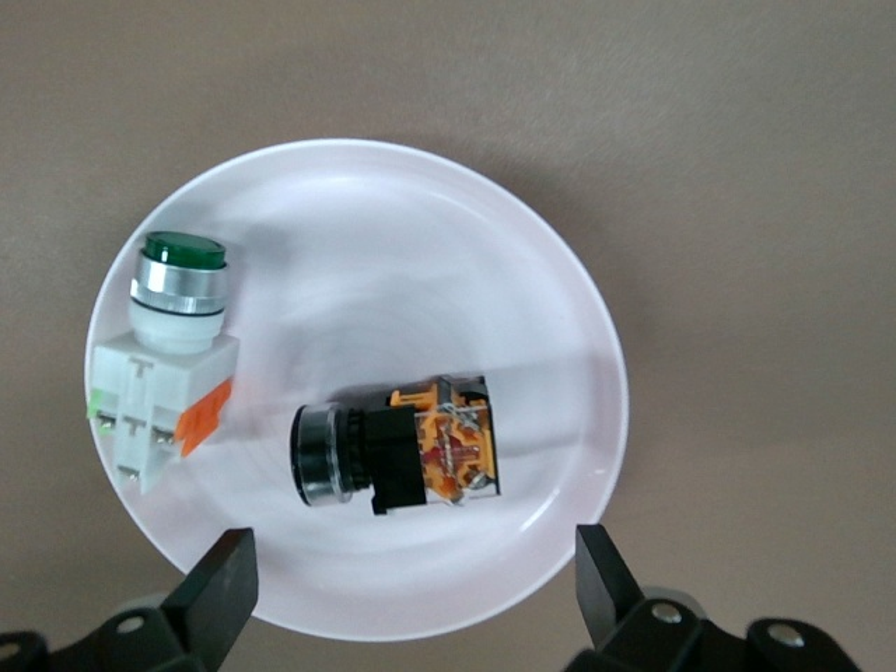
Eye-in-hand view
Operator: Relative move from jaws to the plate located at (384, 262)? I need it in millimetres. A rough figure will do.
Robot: Shift 12 mm to the left, 83 mm up and 31 mm forward.
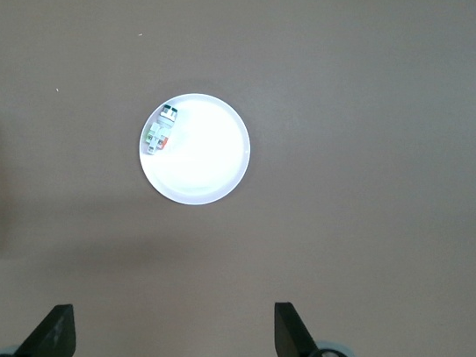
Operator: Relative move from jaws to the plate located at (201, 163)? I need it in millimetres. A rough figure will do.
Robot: Shift 23 mm to the right, 50 mm up and 427 mm forward.
